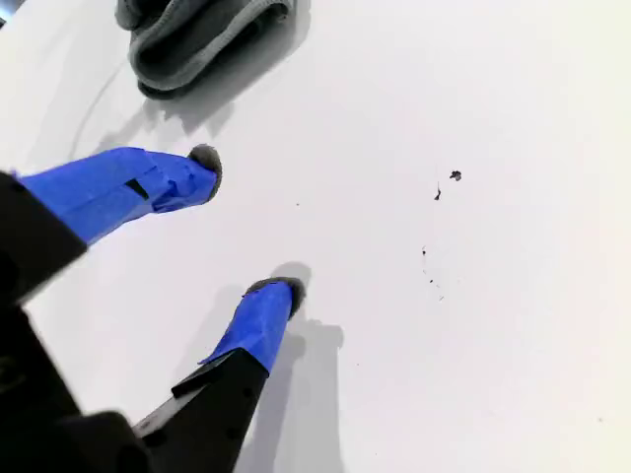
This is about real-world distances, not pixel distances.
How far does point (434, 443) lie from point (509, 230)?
0.218ft

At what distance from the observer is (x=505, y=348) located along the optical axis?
0.416ft

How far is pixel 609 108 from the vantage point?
0.431 feet

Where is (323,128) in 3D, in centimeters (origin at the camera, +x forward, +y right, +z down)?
(18.5, 0.2, -4.5)

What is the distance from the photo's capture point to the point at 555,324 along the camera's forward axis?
122 millimetres

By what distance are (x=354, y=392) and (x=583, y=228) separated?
0.277ft

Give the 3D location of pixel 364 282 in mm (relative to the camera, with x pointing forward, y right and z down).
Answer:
(154, 16, 16)

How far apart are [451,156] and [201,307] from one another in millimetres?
117

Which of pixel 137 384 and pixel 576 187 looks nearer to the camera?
pixel 576 187

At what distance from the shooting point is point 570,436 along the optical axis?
114 millimetres

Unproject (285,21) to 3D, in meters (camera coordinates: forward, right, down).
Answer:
(0.217, -0.016, -0.104)

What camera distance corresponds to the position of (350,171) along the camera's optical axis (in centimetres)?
17.2

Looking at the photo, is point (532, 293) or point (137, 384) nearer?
point (532, 293)

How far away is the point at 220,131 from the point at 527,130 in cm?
13.9

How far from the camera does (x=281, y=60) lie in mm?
211

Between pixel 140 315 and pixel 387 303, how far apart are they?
0.400ft

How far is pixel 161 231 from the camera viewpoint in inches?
8.53

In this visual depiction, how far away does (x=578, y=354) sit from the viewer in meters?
0.118

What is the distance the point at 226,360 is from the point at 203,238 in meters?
0.110

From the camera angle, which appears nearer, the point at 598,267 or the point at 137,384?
the point at 598,267

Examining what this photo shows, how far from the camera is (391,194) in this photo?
0.159 meters
